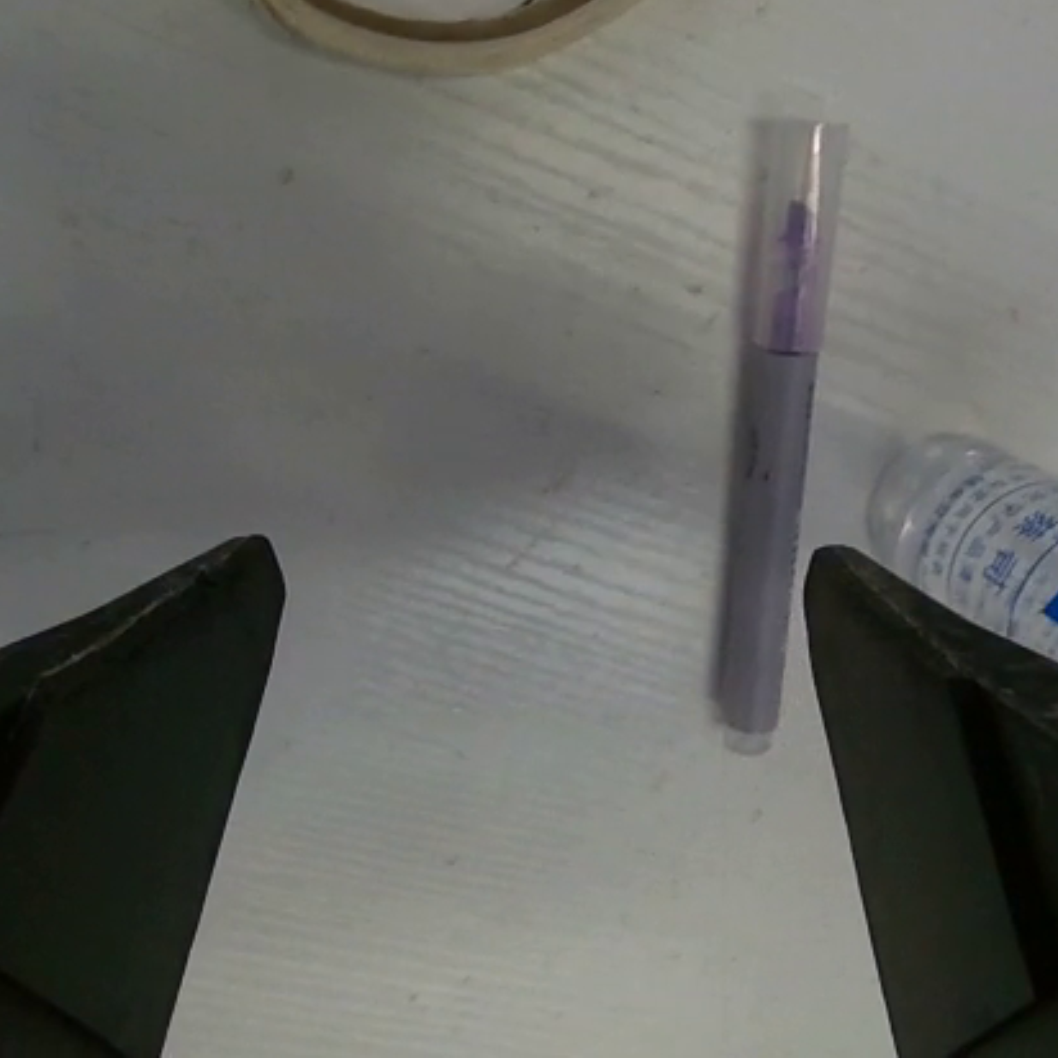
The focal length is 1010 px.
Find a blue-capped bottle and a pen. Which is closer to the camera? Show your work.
Blue-capped bottle: at (1051, 568), depth: about 15.0 cm
Pen: at (802, 152), depth: about 17.6 cm
Compare the depths: 15.0 < 17.6
Closer to the camera: blue-capped bottle
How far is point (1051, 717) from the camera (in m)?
0.082
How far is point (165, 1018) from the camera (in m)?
0.113
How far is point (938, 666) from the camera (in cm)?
9.6
